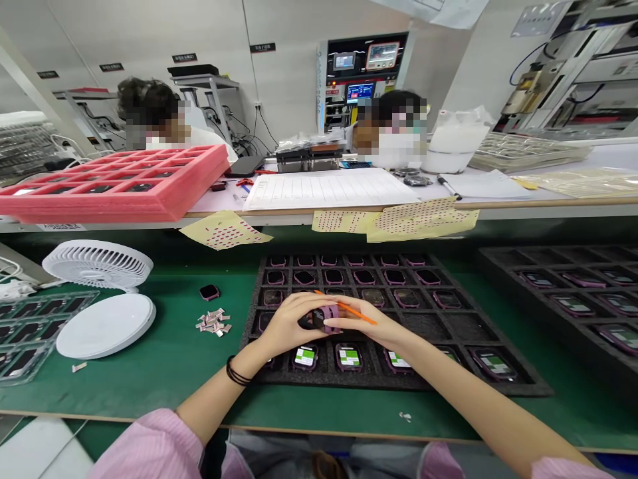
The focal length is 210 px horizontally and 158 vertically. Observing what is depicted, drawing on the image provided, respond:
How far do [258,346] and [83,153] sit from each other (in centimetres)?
83.3

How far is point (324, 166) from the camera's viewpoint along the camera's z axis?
24.85 inches

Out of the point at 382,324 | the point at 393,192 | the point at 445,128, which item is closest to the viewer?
the point at 382,324

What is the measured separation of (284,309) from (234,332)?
16.8 cm

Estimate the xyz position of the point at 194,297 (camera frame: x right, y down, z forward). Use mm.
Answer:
(-292, 181, 453)

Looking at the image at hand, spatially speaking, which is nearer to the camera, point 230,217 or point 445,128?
point 230,217

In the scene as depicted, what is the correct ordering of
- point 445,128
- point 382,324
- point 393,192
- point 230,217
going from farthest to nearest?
point 445,128 → point 393,192 → point 230,217 → point 382,324

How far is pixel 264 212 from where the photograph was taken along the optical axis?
14.63 inches

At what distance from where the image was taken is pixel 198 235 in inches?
16.19

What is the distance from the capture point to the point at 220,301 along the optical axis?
450 mm

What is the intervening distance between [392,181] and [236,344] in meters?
0.519

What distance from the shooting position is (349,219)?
0.406 metres

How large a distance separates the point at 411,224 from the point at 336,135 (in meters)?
0.320

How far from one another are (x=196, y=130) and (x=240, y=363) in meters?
1.250

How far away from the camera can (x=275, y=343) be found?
0.967 feet

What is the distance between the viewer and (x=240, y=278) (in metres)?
0.513

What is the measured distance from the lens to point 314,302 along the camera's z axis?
0.322m

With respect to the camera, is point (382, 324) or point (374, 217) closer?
point (382, 324)

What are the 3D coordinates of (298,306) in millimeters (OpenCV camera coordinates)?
(-32, 133, 314)

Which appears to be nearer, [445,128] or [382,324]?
[382,324]

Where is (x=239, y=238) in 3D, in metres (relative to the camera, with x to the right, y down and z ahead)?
(-0.169, -0.002, 0.429)

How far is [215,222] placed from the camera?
382 mm

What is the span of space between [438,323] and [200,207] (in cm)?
52.6
